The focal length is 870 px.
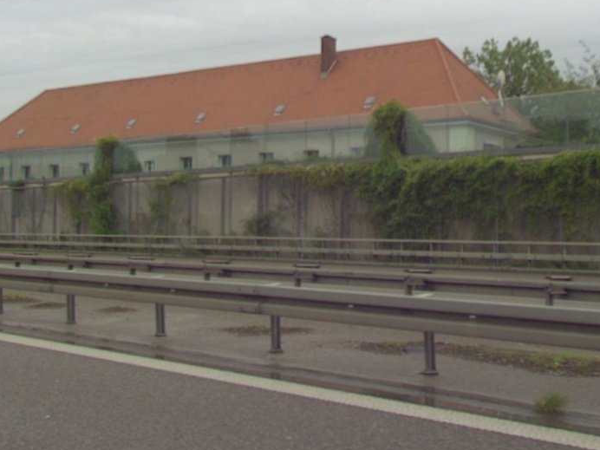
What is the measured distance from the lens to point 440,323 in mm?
7211

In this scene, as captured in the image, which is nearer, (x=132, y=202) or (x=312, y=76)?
(x=132, y=202)

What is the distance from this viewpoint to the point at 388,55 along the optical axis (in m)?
50.7

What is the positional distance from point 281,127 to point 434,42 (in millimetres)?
10009

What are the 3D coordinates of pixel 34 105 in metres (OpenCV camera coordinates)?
(-21.23, -9.32, 69.89)

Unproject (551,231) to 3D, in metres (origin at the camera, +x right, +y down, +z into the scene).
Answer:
(8.69, 0.19, 29.61)

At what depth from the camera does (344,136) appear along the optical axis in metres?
46.6

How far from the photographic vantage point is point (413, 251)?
3311 centimetres

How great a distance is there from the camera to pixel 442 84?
151 feet

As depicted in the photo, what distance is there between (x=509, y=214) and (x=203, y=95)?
104 feet

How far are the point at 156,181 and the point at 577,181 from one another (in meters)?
23.2

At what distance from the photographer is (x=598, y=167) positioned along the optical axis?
91.8 feet

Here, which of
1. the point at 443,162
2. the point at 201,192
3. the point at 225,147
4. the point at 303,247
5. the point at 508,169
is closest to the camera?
the point at 508,169

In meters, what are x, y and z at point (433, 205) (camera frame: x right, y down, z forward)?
(5.01, -0.75, 32.40)

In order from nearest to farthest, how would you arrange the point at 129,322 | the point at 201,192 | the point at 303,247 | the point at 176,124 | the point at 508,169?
the point at 129,322
the point at 508,169
the point at 303,247
the point at 201,192
the point at 176,124

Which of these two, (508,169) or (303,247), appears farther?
(303,247)

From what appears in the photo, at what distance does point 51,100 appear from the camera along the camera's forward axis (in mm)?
69083

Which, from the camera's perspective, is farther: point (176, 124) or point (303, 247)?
point (176, 124)

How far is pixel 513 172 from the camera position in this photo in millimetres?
30135

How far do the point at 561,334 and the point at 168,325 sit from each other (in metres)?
6.35

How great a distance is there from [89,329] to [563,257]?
65.0ft

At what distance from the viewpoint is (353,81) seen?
165 feet

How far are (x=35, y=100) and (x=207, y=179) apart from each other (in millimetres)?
33301
